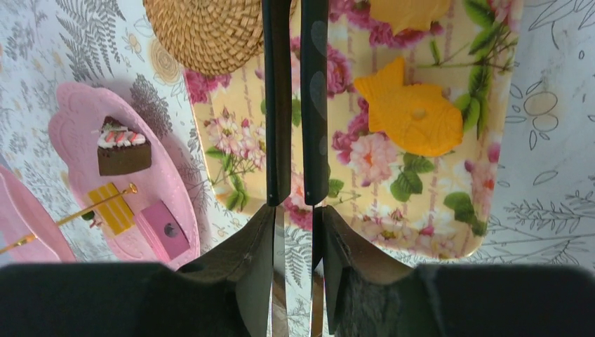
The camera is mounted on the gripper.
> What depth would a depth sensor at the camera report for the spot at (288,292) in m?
About 0.305 m from the camera.
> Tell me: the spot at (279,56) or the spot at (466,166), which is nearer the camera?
The spot at (279,56), I think.
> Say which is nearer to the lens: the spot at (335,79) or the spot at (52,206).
It's the spot at (335,79).
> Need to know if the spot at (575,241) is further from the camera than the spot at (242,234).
Yep.
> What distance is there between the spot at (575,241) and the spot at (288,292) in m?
They're about 0.231 m apart.
